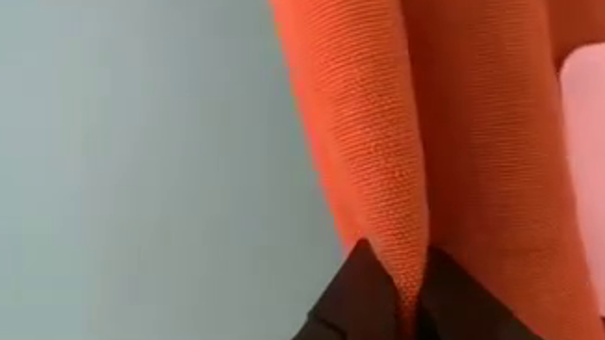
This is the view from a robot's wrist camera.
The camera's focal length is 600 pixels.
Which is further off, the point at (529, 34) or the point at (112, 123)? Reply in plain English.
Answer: My answer is the point at (112, 123).
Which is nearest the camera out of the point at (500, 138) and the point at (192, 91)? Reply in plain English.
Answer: the point at (500, 138)
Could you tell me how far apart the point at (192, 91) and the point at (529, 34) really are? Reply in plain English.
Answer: Approximately 8.6cm.
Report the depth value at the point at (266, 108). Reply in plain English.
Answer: Depth: 14.9cm.
